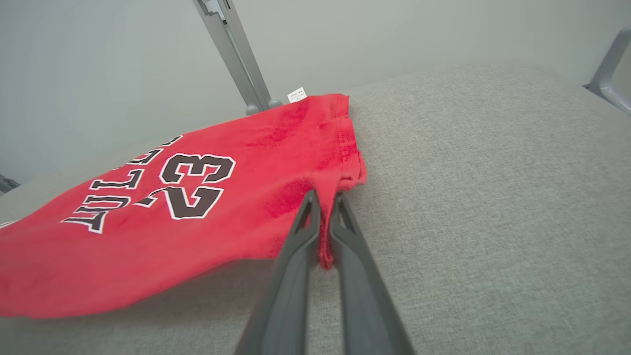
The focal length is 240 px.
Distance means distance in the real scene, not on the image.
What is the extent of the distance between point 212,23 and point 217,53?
0.204 feet

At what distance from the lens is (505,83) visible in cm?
31.1

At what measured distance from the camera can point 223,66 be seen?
0.60m

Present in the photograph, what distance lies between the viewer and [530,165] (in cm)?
21.9

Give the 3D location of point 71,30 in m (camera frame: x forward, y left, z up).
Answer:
(0.511, 0.546, 0.329)

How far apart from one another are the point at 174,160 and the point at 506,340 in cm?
34.6

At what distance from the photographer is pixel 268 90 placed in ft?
2.15

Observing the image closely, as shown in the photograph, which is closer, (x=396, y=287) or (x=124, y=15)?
(x=396, y=287)

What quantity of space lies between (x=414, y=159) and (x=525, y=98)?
0.17 metres

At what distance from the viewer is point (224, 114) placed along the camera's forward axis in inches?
27.34

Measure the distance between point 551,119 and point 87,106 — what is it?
97.2cm

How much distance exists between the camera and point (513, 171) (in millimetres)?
218

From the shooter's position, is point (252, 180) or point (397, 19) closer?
point (252, 180)

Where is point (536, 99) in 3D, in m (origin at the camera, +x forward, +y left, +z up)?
(0.277, -0.261, 0.091)

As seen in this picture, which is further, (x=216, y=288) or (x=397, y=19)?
(x=397, y=19)

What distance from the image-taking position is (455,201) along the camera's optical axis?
0.21m

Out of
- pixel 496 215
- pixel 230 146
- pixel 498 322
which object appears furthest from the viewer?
pixel 230 146

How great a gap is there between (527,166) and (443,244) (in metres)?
0.12

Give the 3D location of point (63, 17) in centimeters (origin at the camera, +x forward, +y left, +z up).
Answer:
(49.3, 54.8, 34.8)

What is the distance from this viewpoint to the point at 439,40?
0.58m

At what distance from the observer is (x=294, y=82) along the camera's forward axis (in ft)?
2.10

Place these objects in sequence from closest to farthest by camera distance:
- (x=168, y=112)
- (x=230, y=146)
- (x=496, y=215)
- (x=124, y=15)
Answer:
(x=496, y=215) < (x=230, y=146) < (x=124, y=15) < (x=168, y=112)

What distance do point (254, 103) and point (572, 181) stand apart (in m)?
0.66
